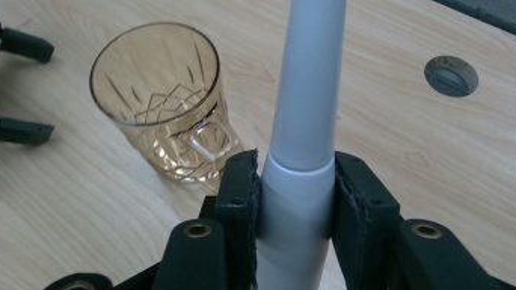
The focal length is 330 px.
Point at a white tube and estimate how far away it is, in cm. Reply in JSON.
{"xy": [307, 89], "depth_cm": 7.6}
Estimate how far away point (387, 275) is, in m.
0.08
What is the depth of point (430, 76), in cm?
31.2
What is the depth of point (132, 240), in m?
0.25
